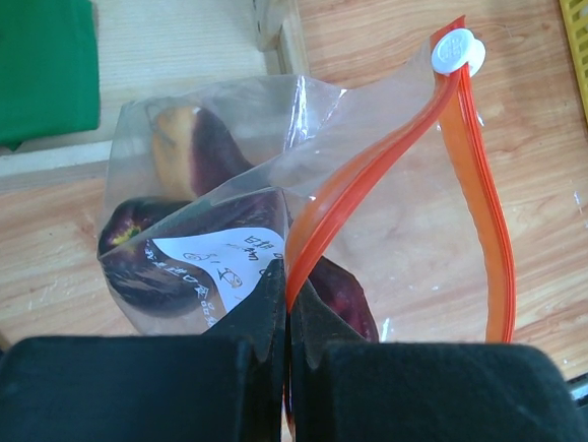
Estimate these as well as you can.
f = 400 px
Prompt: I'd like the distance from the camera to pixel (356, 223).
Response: 39.1 centimeters

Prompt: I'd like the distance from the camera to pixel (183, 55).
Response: 37.2 centimeters

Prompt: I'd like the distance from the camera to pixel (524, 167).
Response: 42.4 centimeters

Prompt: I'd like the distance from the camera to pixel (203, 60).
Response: 37.5 centimeters

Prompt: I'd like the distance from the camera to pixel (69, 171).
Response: 32.1 centimeters

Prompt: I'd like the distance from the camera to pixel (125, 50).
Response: 36.4 centimeters

